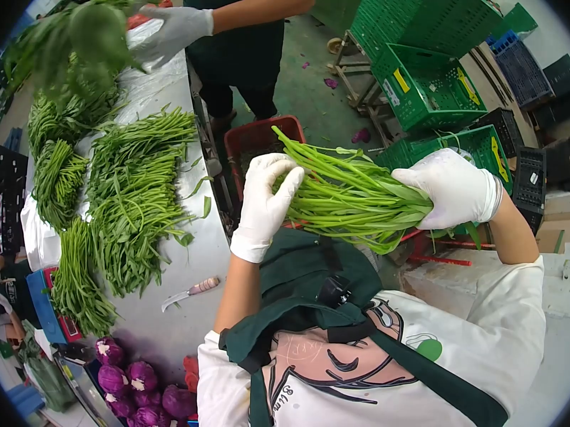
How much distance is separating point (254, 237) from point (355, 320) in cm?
15.5

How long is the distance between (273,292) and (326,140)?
3.963 ft

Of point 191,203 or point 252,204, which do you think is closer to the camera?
point 252,204

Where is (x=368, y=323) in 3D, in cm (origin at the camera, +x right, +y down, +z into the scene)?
(9.4, 12.4, 21.2)

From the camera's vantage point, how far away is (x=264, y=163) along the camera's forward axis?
0.960 ft

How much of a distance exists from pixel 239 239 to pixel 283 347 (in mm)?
148

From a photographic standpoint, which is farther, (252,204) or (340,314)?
(252,204)

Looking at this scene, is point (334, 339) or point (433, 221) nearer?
point (433, 221)

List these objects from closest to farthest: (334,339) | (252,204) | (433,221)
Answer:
1. (433,221)
2. (334,339)
3. (252,204)

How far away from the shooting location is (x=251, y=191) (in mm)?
277

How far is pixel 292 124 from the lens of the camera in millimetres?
1130

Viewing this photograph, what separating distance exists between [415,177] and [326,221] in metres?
0.127

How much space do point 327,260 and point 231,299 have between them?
0.750 ft

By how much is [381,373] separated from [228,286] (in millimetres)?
232

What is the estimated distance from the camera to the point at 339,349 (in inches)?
7.97

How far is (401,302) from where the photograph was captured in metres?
0.273

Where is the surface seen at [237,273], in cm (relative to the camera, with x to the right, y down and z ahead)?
(-6.4, 8.2, 28.7)

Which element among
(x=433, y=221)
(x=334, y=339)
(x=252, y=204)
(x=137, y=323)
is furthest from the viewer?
(x=137, y=323)

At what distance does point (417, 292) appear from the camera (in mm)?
1191

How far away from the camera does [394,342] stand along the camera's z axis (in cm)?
18.6

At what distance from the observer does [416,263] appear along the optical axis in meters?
1.307

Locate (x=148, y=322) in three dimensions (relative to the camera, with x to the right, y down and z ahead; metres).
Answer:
(-0.428, 0.337, 0.524)

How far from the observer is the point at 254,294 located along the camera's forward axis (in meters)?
0.297
